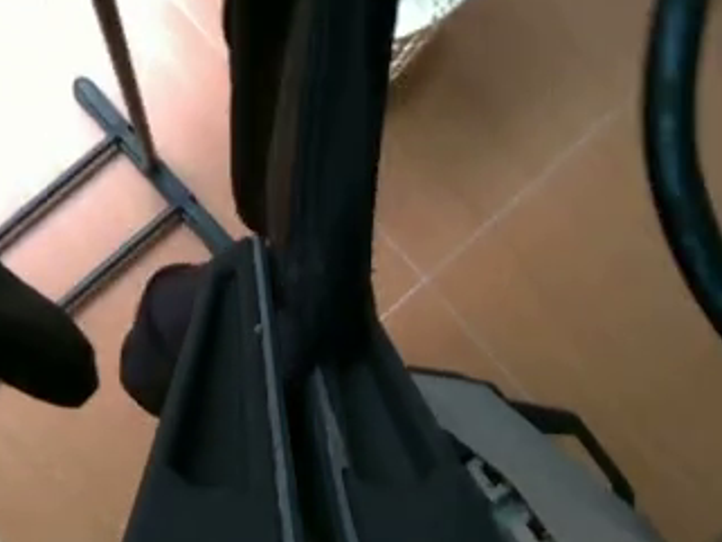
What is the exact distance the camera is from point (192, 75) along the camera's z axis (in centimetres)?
126.1

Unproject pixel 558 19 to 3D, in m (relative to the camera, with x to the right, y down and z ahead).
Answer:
(0.345, -0.450, 1.407)

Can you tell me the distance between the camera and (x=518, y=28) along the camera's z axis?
139.0 cm

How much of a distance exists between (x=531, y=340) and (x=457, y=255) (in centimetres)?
18.9

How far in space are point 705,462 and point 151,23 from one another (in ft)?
3.945

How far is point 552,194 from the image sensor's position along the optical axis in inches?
53.11

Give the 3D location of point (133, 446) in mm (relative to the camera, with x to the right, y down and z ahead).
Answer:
(-374, 291, 1164)

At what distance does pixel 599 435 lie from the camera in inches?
51.13

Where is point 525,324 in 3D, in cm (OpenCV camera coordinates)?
(27.0, 9.2, 130.4)

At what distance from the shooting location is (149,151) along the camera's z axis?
1097mm

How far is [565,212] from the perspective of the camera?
1.348 m

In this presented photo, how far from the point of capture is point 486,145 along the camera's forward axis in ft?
4.405

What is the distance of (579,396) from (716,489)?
272 mm

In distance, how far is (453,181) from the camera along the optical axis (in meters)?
1.319

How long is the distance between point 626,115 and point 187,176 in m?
0.780

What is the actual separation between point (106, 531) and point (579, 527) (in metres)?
0.709

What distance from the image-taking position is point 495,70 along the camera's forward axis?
1368mm

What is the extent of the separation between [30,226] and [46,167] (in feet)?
0.345
